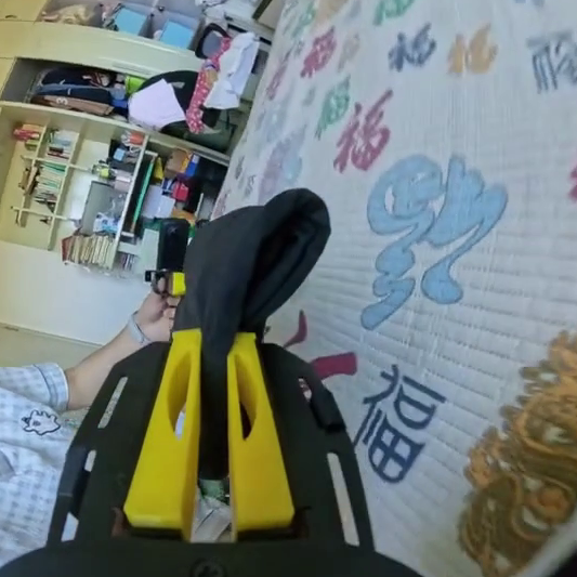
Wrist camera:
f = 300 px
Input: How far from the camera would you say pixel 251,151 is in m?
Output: 0.82
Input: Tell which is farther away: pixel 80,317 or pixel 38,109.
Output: pixel 80,317
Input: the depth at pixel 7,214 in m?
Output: 2.02
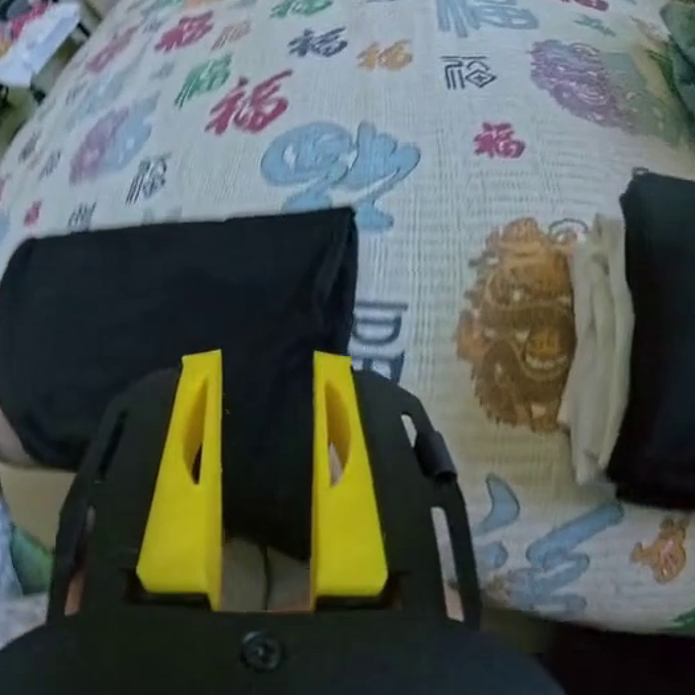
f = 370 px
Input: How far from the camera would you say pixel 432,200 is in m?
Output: 0.31
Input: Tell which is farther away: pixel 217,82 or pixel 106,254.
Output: pixel 217,82
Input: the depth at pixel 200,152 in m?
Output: 0.38
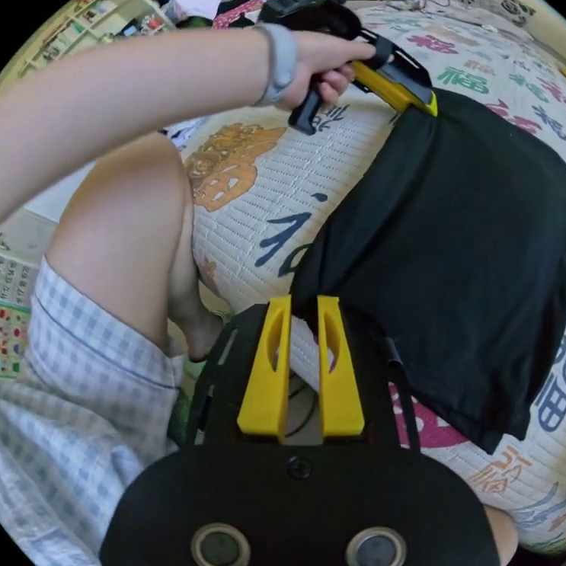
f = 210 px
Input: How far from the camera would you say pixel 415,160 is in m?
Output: 0.16
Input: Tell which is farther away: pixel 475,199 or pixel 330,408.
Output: pixel 475,199
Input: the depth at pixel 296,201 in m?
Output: 0.23
